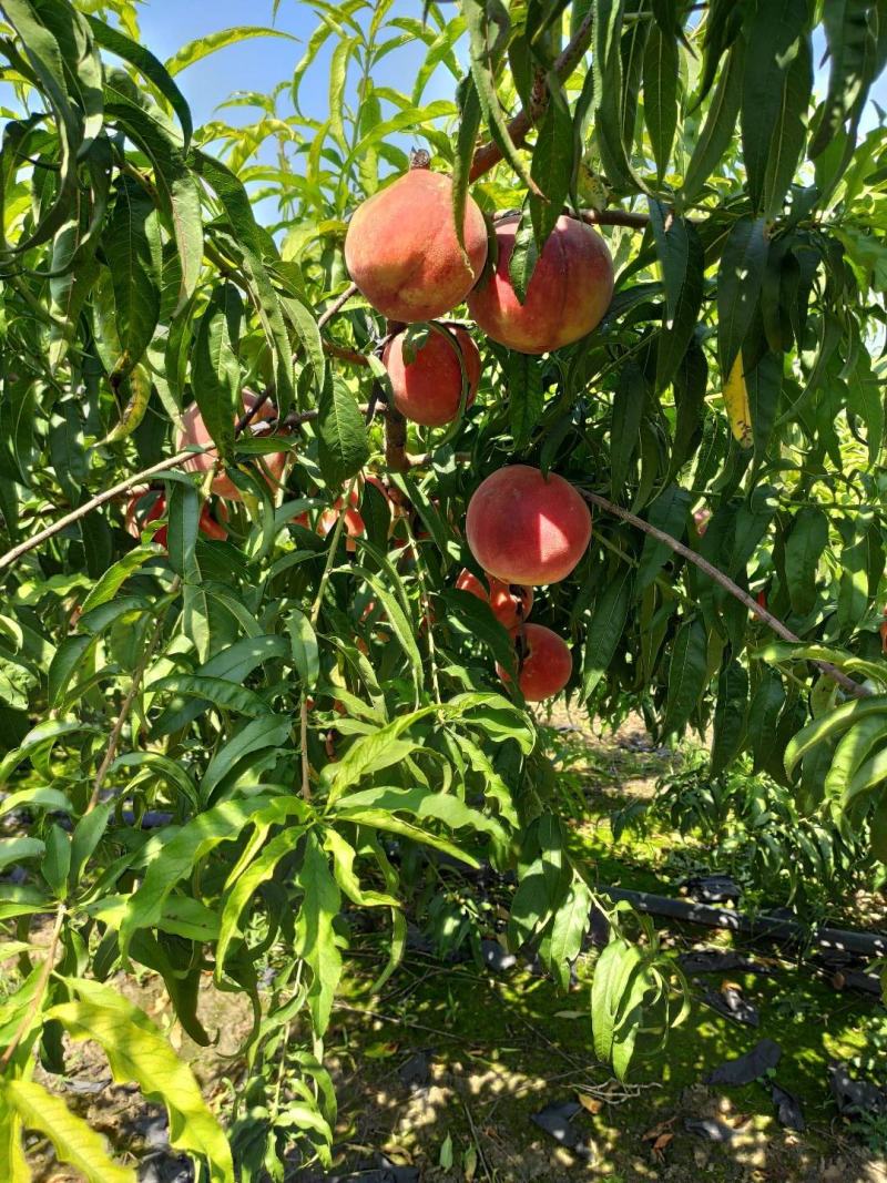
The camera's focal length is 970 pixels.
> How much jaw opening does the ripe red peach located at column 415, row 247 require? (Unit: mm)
73 millimetres
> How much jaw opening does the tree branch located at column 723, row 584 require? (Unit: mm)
6 millimetres
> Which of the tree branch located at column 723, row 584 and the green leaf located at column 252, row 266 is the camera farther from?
the tree branch
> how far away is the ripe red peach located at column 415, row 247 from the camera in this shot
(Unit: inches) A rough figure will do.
19 inches
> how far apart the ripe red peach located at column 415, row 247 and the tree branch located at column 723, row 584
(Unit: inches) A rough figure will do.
10 inches
